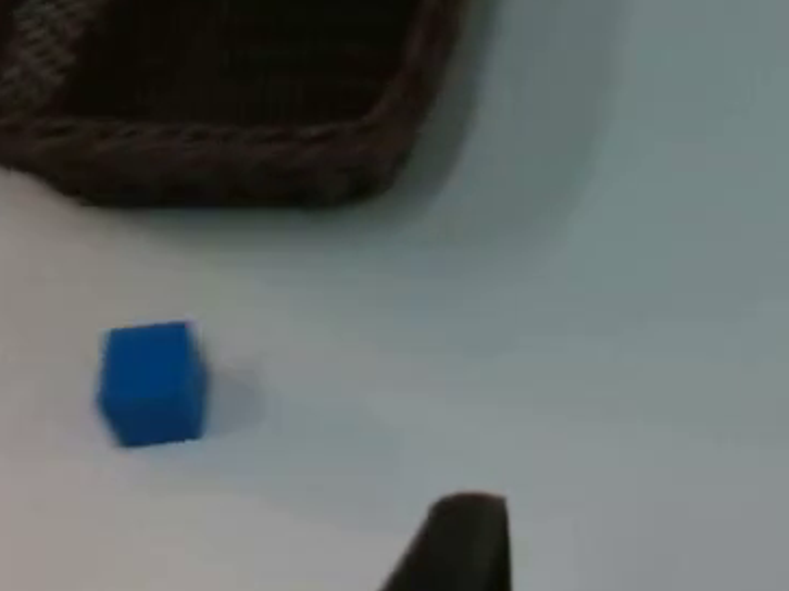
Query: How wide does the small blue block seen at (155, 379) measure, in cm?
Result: Approx. 3.4 centimetres.
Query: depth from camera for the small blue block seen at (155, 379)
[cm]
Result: Approx. 43.6 centimetres.
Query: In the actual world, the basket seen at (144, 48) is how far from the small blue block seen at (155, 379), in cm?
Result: Approx. 18.4 centimetres.
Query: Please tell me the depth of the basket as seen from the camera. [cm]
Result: Approx. 56.3 centimetres.
